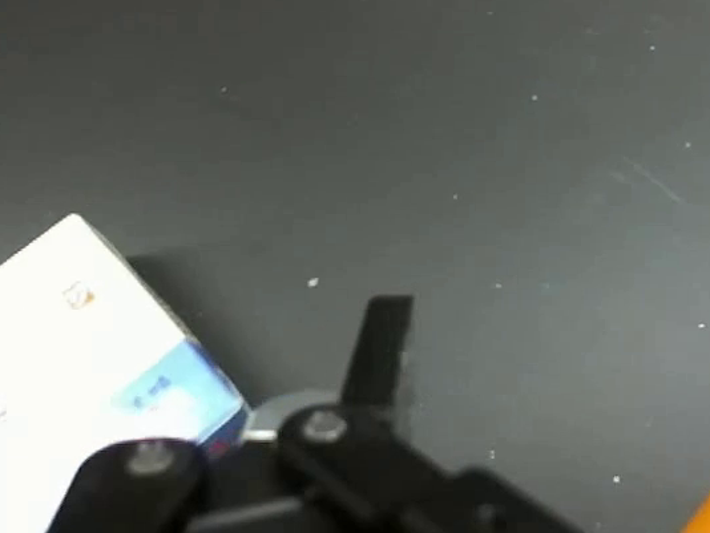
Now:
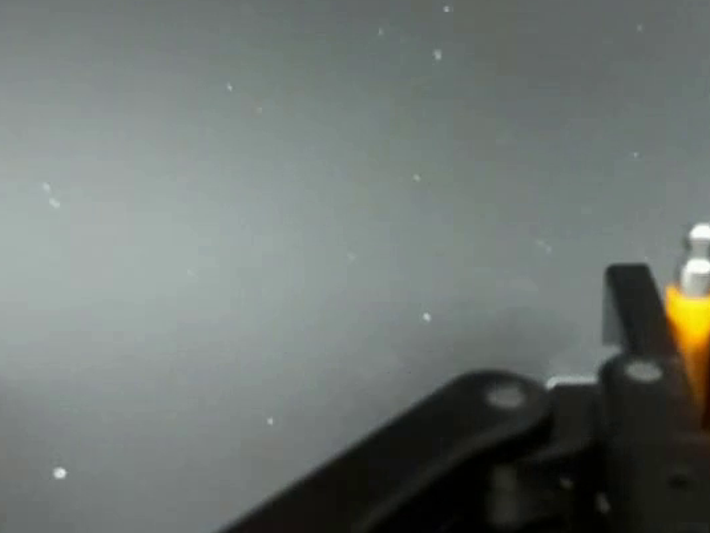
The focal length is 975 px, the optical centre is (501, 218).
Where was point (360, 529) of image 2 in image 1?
on the gripper
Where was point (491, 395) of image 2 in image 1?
on the gripper
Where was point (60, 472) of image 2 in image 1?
[313, 282]
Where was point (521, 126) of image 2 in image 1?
out of view
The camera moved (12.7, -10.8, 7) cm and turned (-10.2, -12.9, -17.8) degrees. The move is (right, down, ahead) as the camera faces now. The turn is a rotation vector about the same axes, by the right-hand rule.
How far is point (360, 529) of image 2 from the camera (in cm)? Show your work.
Match in image 1: it moves with the camera, so can't triangulate
Depth by eye ~ 9.6 cm
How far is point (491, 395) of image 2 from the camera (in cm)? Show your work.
Match in image 1: it moves with the camera, so can't triangulate
Depth by eye ~ 11.9 cm
